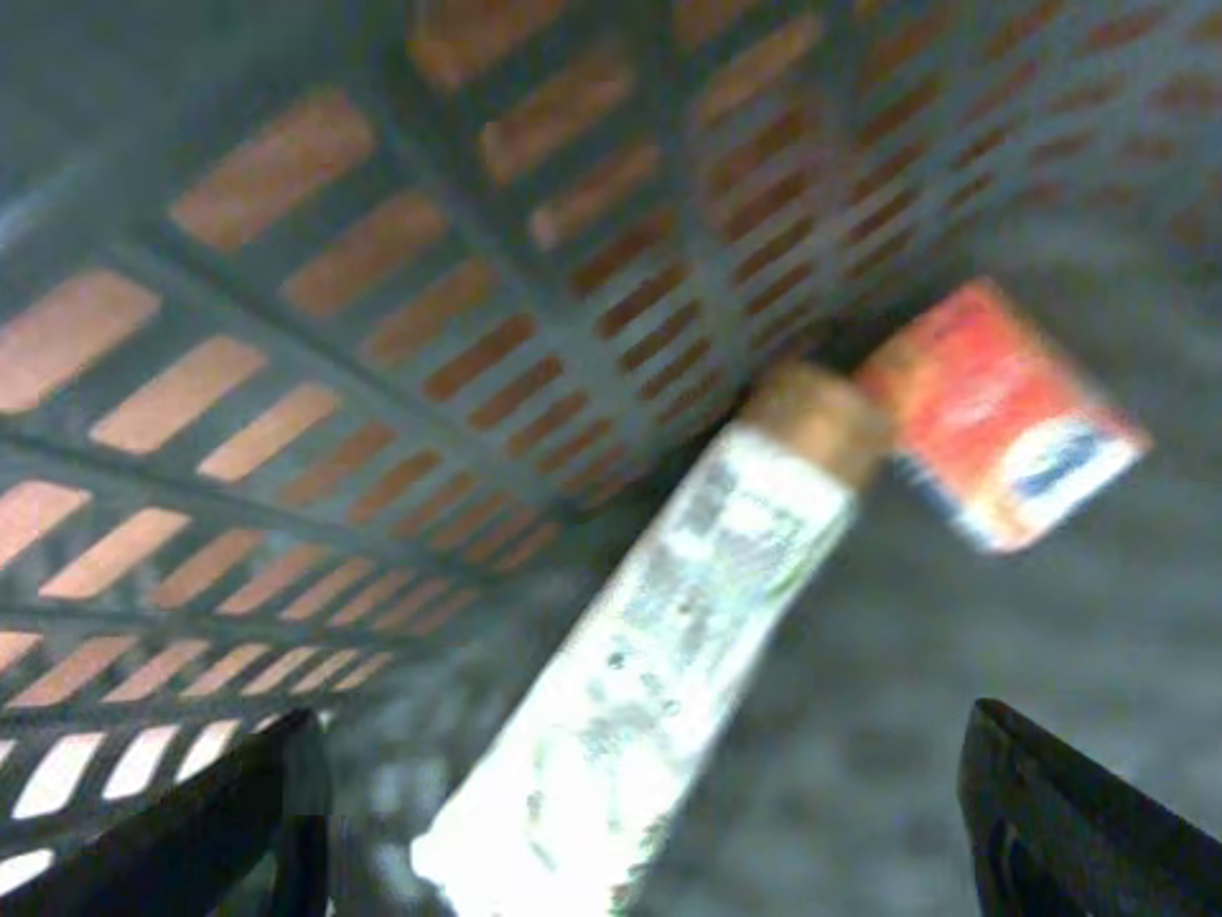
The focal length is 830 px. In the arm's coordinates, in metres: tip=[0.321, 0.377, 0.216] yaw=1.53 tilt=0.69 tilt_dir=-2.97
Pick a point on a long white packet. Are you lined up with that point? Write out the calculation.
Long white packet: pixel (650, 650)
Spot straight below the gripper: (737, 685)
Offset right in the image ~ -0.026 m
Offset up in the image ~ 0.010 m
Image right, in the arm's axes = (cos(yaw), sin(yaw)) = (cos(1.53), sin(1.53)) = (0.041, 0.999)
Image up, in the arm's axes = (-sin(yaw), cos(yaw)) = (-0.999, 0.041)
Move = offset right * image right + offset up * image up = -0.026 * (0.041, 0.999) + 0.010 * (-0.999, 0.041) = (-0.011, -0.026) m
Target = tip + move = (0.321, 0.377) + (-0.011, -0.026) = (0.310, 0.351) m
Length of the move = sqrt((-0.011)**2 + (-0.026)**2) = 0.028 m
Lined up (within 0.02 m)? 0.028 >= 0.02, so no
